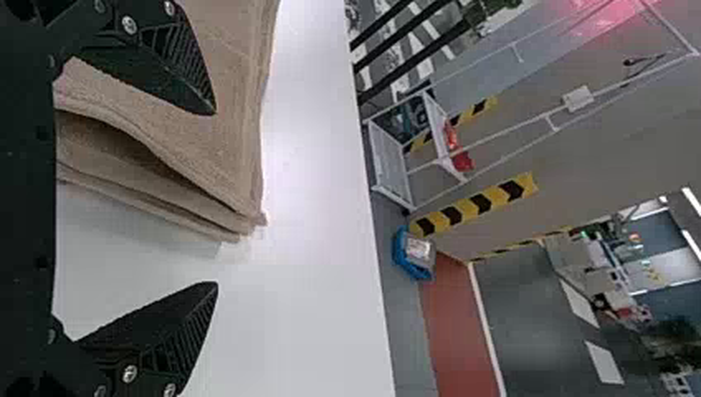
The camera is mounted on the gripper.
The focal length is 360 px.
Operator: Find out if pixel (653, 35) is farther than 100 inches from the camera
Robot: No
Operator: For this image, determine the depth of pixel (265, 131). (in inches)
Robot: Maybe 15.3 inches.
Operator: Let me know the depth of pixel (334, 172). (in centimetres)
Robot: It's 45.6 centimetres away.
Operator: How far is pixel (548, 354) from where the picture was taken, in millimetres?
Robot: It's about 3626 millimetres away.
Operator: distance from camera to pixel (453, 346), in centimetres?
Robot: It's roughly 222.3 centimetres from the lens.
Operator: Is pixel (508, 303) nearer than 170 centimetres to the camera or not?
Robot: No
